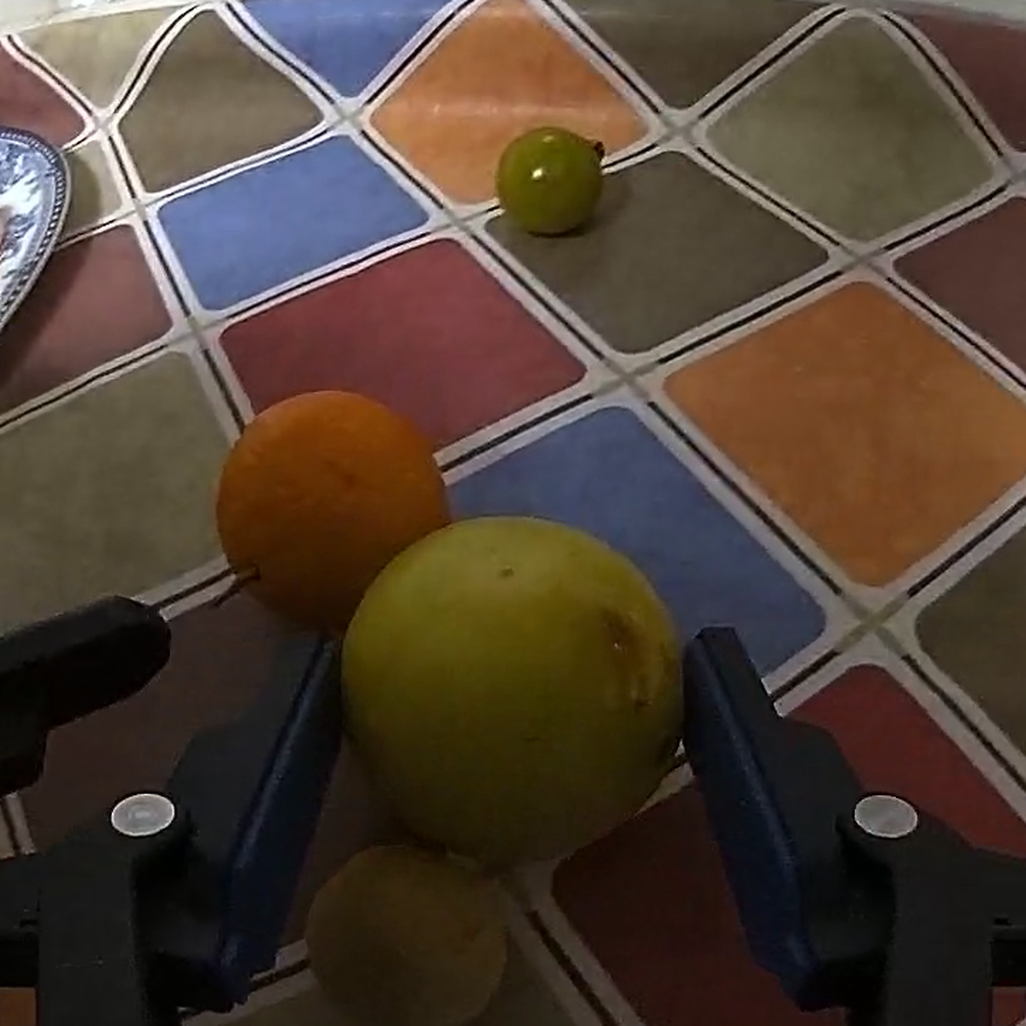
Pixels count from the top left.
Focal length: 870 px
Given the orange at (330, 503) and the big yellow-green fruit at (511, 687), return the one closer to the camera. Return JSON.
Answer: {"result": "big yellow-green fruit"}
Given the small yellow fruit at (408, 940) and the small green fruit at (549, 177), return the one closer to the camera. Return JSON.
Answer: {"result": "small yellow fruit"}
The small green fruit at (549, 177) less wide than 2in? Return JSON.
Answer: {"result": true}
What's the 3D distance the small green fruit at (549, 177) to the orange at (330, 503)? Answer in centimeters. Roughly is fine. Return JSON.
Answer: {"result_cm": 12}
